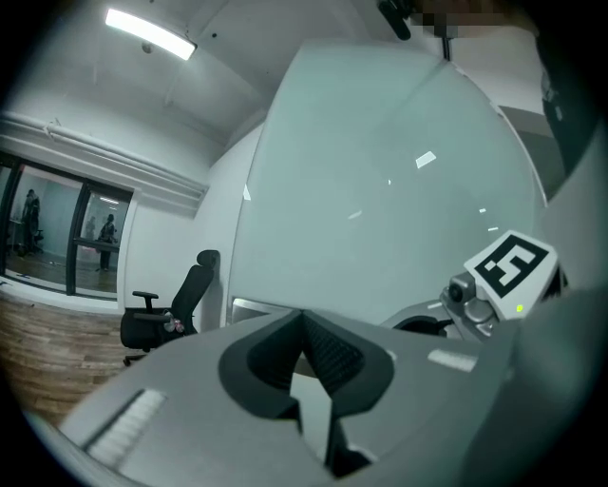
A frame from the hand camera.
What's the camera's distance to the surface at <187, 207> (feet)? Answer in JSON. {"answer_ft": 5.8}
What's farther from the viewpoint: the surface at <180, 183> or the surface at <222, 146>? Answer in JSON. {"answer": "surface at <222, 146>"}
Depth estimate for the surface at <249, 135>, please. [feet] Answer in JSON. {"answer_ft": 4.5}
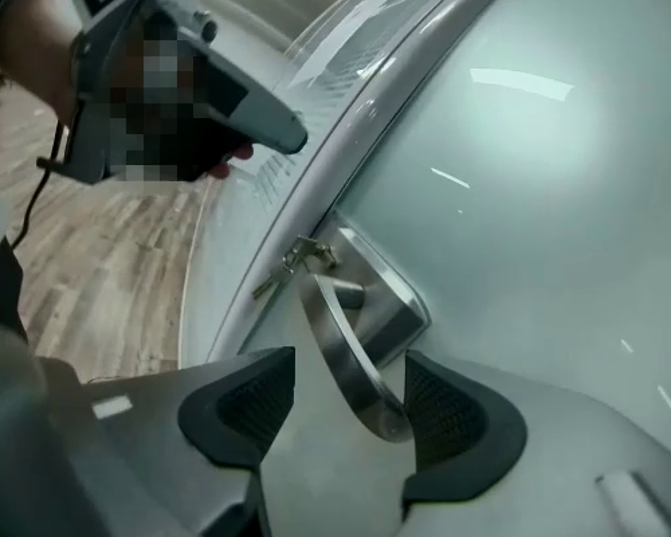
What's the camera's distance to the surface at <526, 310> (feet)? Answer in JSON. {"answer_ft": 0.3}
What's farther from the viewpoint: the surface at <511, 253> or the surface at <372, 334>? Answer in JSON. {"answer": "surface at <372, 334>"}
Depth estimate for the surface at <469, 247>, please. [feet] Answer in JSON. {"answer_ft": 0.4}
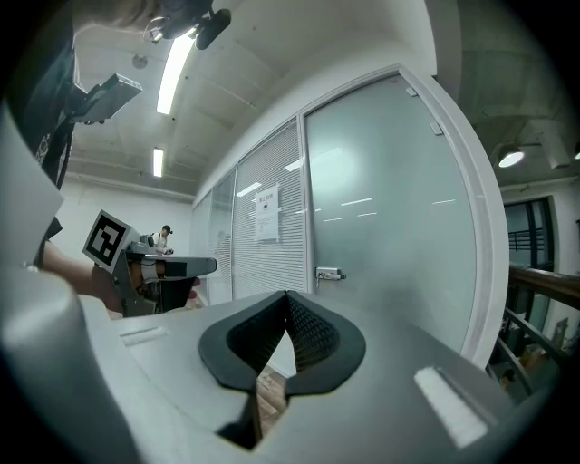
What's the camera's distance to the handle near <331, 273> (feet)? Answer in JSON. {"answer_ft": 2.4}
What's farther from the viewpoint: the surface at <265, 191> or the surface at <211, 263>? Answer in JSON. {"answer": "surface at <265, 191>"}
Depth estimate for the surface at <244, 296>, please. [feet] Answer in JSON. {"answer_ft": 4.0}
